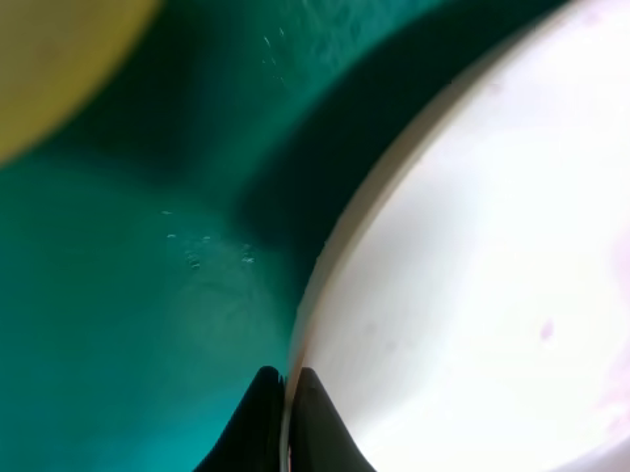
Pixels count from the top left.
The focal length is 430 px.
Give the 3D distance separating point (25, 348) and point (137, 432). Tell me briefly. Going straight from point (25, 348) to point (137, 432) covers 4.7 cm.
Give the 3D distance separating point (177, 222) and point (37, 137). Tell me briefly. Going straight from point (177, 222) to point (37, 137) covers 3.8 cm.
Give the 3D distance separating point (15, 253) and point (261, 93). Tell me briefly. Going straight from point (15, 253) to point (261, 93) covers 7.7 cm.
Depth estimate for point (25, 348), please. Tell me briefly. Judging by eye, point (25, 348) is 11.9 cm from the camera.
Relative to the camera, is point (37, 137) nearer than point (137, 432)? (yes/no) Yes.
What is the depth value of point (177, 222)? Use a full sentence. The estimated depth of point (177, 222) from the camera is 11.0 cm.
